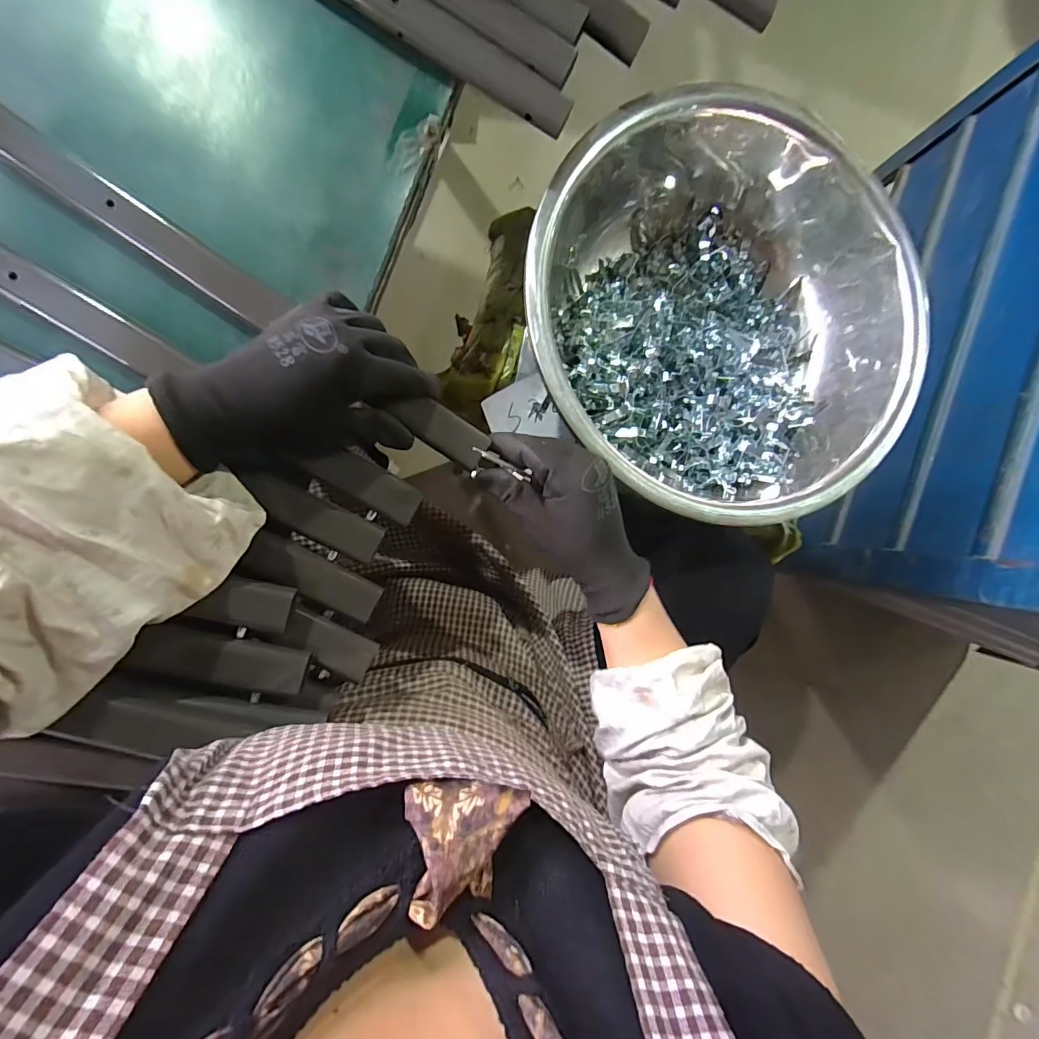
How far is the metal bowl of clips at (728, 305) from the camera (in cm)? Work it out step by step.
Opposite edges: (725, 83), (725, 524)
True size: about 43.0 cm
Size in pixels = 524 - 83 = 441 px
Focal length: about 460 px
Depth = focal length * true size / size in pixels = 460 * 43.0 / 441 = 44.9 cm
